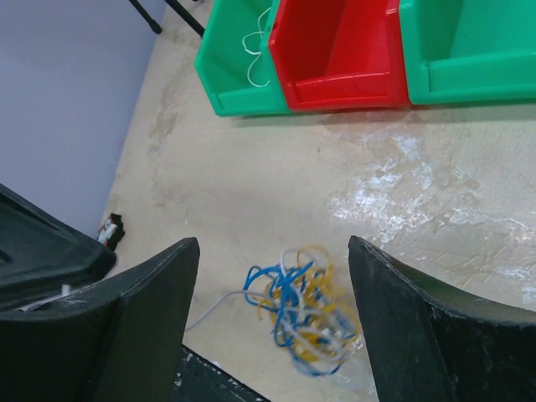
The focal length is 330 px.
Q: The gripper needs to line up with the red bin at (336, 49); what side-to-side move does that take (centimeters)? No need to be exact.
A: Right: 6 cm
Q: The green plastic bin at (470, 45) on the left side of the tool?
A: No
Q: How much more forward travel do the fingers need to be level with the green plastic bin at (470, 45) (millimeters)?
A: 174 mm
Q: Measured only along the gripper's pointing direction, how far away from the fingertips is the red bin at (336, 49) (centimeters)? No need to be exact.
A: 26 cm
